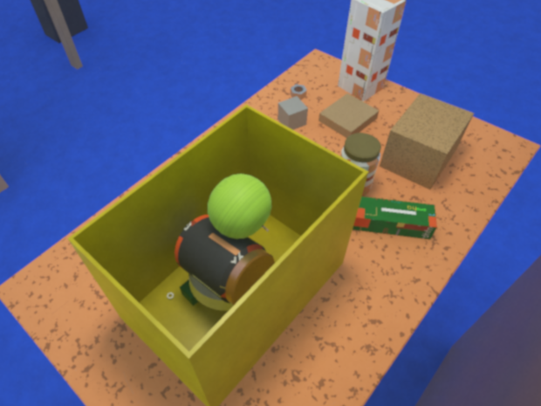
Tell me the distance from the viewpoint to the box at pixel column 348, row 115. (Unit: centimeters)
88.8 cm
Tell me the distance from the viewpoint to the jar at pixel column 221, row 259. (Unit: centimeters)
53.2 cm
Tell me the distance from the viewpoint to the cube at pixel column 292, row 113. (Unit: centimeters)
86.1 cm
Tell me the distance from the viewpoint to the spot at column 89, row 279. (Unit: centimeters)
67.6 cm
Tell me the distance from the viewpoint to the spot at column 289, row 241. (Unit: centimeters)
72.2 cm
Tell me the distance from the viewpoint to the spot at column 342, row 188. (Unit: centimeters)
57.4 cm
